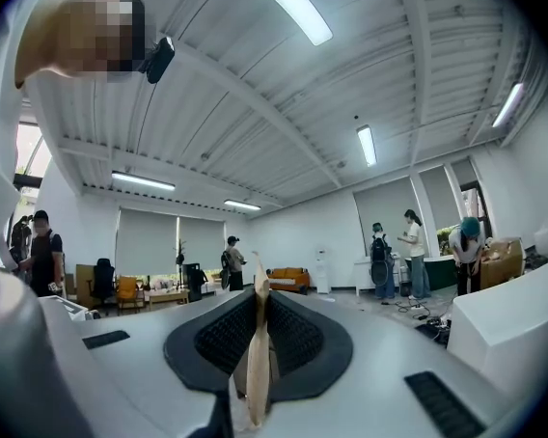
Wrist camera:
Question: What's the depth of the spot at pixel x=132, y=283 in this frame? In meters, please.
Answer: Approx. 2.122 meters

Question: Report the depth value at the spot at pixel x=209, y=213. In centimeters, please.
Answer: Approx. 472.0 centimeters

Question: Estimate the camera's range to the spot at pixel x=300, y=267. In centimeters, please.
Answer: Approx. 428.0 centimeters

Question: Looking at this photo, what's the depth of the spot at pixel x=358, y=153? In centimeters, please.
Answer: Approx. 266.3 centimeters

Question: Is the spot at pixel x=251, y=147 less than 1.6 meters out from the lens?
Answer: No

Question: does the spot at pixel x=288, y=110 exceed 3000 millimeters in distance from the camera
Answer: No

